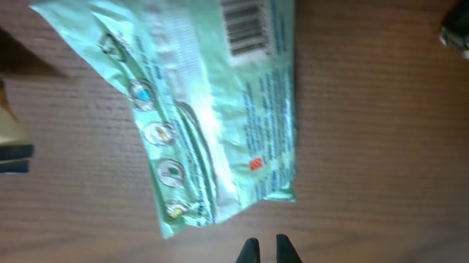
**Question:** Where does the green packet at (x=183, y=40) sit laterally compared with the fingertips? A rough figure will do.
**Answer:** Left 2 cm.

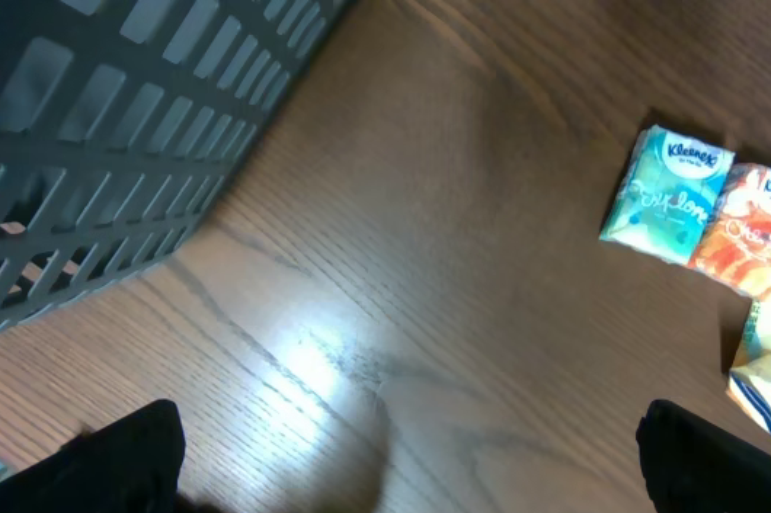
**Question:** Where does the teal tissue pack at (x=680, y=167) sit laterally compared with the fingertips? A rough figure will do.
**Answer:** Right 16 cm.

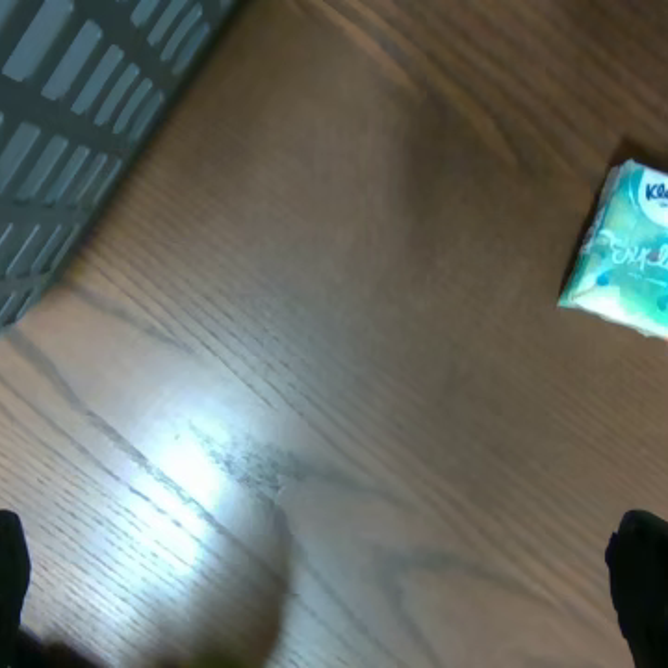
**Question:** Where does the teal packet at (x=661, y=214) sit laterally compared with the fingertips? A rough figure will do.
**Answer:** Right 16 cm.

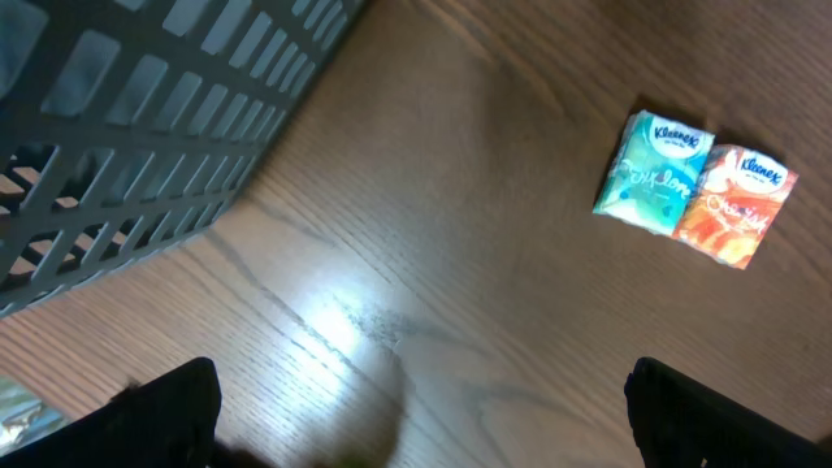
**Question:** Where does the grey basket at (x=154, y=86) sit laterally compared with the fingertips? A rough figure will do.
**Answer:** Left 10 cm.

